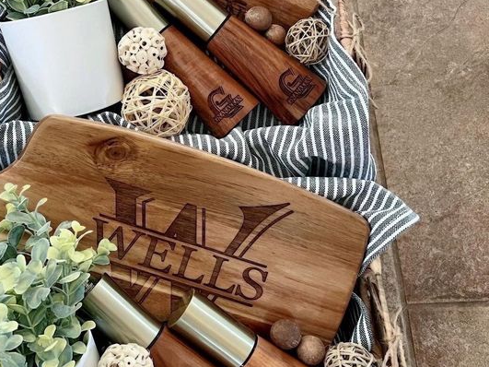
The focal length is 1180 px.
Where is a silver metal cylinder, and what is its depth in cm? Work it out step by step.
Pixel: (214, 331)
Endpoints: (178, 307), (249, 355)
Size in the image = √((249 - 178)² + (355 - 307)²) = 86 px
Physical size ≈ 7.2 cm
Depth = focal length · physical size / size in the image = 1180 · 7.2 / 86 = 98.8 cm
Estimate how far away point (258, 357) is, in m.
1.000
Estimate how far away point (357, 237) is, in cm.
103.3
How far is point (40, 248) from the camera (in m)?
0.895
